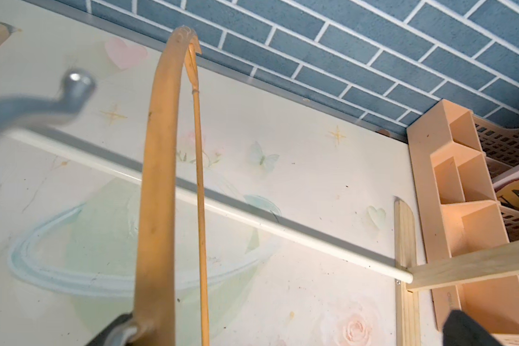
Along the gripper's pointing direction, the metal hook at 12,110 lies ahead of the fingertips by 0.26 meters.
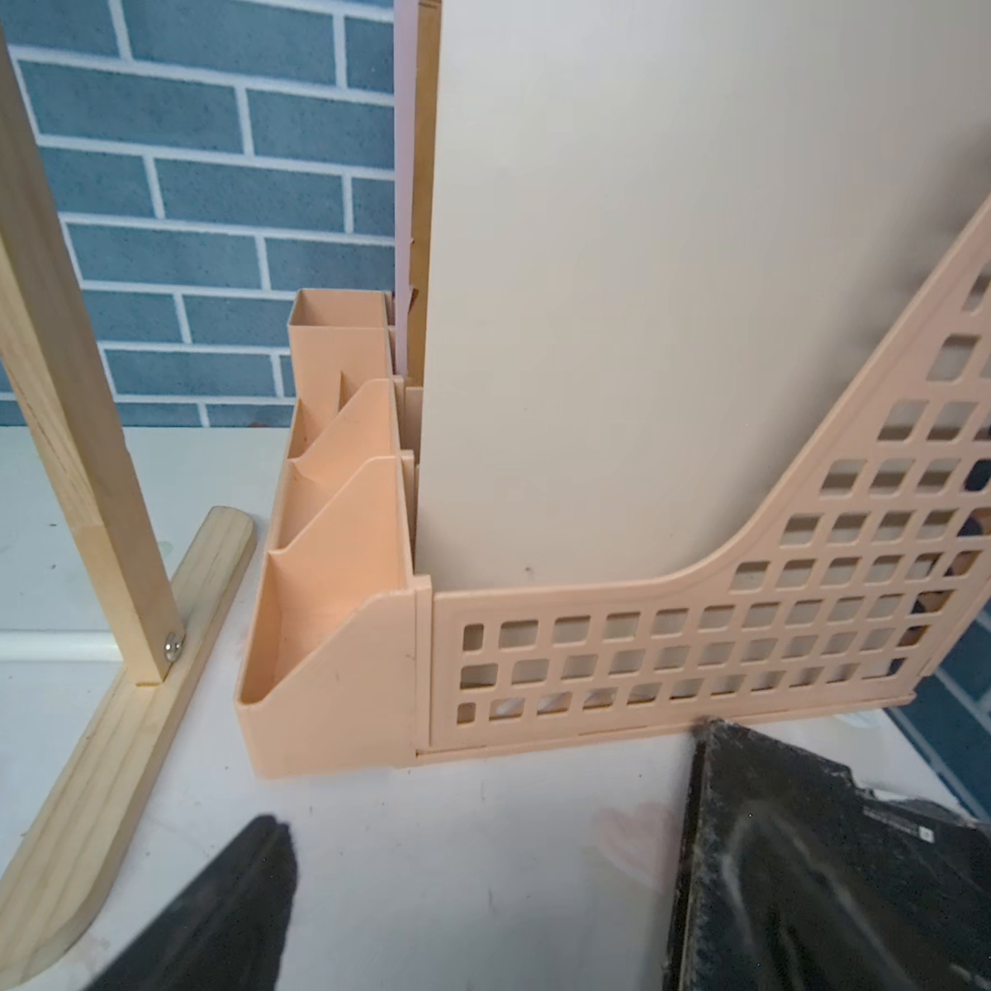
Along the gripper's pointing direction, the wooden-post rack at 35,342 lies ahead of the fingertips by 0.11 meters.
